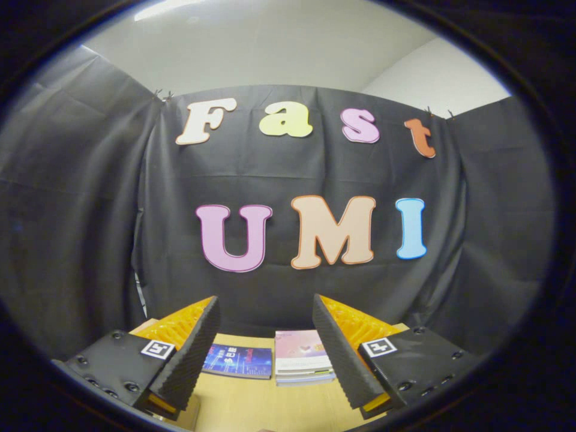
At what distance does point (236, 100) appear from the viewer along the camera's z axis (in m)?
0.83

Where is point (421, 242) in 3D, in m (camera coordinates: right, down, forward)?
(0.639, 0.135, 0.773)

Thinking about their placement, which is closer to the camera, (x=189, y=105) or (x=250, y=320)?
(x=250, y=320)

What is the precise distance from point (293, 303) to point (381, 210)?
582 mm

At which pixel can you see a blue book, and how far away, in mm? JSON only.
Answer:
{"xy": [239, 361], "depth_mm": 405}

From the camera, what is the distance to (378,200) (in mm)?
795

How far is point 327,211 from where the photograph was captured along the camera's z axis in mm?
776

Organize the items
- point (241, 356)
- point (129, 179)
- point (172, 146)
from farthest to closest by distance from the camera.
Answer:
point (172, 146)
point (129, 179)
point (241, 356)

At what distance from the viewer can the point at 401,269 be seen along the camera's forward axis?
758mm

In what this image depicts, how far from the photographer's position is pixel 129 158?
25.34 inches

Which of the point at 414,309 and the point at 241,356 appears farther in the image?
the point at 414,309

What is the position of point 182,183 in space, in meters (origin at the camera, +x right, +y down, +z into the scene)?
(-0.459, -0.170, 0.763)

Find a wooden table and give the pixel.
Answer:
(249,402)

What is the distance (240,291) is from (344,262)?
443mm

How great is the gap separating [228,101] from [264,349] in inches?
48.45

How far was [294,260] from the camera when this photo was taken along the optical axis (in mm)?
751

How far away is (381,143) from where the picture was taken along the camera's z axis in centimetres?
82.6

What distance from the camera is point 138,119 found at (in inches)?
25.36

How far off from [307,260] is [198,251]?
44.6 cm
